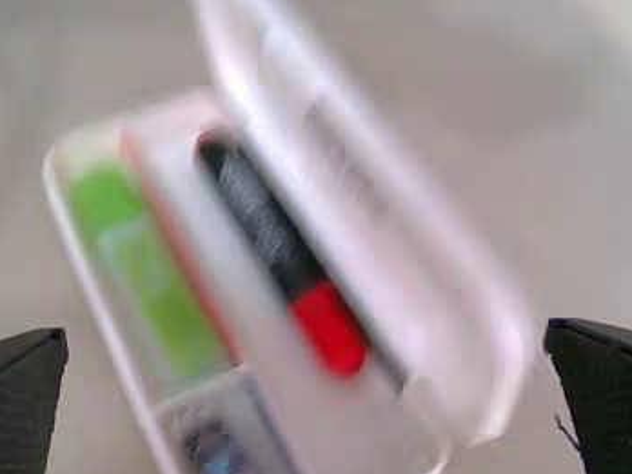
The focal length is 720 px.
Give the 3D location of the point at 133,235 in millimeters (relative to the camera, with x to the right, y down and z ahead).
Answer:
(-74, -1, 287)

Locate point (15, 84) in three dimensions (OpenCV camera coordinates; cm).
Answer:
(-14.7, -7.5, 34.3)

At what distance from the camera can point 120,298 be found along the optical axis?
271 millimetres

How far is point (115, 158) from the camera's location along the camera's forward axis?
31.1 cm

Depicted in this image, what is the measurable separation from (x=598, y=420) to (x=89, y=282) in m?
0.22

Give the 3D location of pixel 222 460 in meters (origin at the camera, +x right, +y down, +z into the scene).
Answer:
(-0.031, 0.074, 0.230)

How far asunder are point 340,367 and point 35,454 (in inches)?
6.71

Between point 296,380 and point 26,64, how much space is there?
0.22 m

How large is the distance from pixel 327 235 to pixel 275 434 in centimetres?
7.7

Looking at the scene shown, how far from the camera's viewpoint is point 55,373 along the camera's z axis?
9.5 centimetres

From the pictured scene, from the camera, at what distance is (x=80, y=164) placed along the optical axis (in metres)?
0.31

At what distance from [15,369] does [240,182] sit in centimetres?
21.5

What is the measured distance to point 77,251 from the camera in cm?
28.2

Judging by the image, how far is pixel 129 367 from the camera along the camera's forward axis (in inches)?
9.97

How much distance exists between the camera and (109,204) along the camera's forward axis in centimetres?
29.6

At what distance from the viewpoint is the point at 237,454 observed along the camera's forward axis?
231 millimetres

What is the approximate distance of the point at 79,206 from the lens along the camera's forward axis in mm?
294
